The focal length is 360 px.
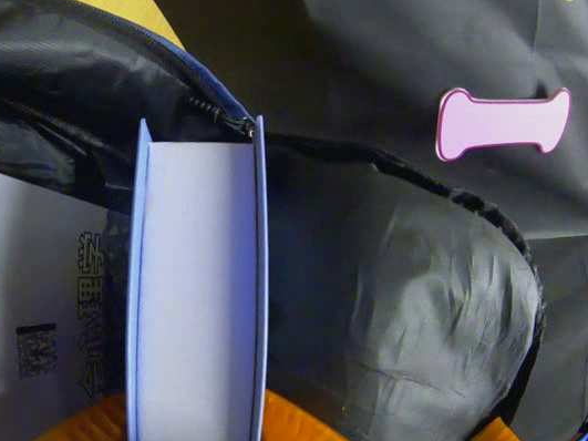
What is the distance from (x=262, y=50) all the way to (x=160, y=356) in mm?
477

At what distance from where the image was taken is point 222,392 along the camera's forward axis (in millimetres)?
89

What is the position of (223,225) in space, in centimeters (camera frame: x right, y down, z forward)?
(-2.1, 0.2, 10.2)

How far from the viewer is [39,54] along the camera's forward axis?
97mm

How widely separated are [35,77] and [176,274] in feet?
0.372

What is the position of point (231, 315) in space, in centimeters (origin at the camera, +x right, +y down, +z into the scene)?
(-1.7, 3.1, 9.6)

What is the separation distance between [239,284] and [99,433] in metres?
0.074

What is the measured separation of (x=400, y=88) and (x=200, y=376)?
52.5cm

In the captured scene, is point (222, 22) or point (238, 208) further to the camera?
point (222, 22)

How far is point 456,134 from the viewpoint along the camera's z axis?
528 mm

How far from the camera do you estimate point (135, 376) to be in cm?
8.5

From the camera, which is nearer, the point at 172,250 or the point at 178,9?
the point at 172,250

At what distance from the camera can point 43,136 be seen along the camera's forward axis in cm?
13.9

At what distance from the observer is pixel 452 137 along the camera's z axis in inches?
21.01

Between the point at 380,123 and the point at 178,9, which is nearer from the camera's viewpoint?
the point at 178,9

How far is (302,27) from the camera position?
392 millimetres

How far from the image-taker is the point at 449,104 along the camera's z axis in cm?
49.6

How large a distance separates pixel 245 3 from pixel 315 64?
141 millimetres

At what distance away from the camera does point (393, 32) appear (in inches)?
15.81

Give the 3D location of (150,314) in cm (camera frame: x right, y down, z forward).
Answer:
(-4.1, 3.1, 9.2)

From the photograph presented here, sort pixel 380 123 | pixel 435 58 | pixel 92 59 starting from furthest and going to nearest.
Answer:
pixel 380 123
pixel 435 58
pixel 92 59

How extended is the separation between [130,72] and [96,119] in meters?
0.038

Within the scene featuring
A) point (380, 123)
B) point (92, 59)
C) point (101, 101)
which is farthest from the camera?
point (380, 123)
